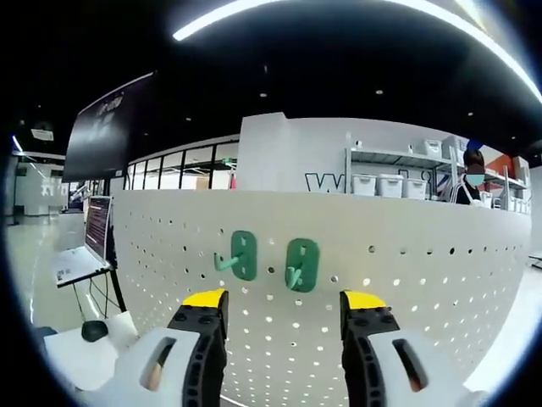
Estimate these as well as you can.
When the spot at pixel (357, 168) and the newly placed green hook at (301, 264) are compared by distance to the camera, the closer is the newly placed green hook at (301, 264).
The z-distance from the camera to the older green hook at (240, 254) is 0.15 m.
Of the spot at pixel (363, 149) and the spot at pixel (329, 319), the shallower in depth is the spot at pixel (329, 319).
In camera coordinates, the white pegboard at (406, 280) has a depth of 0.11 m.
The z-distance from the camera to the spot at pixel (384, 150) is 1.79 m.
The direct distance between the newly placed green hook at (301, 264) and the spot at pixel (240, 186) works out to 2.75 m.
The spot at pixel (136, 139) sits 3.19 m from the camera.
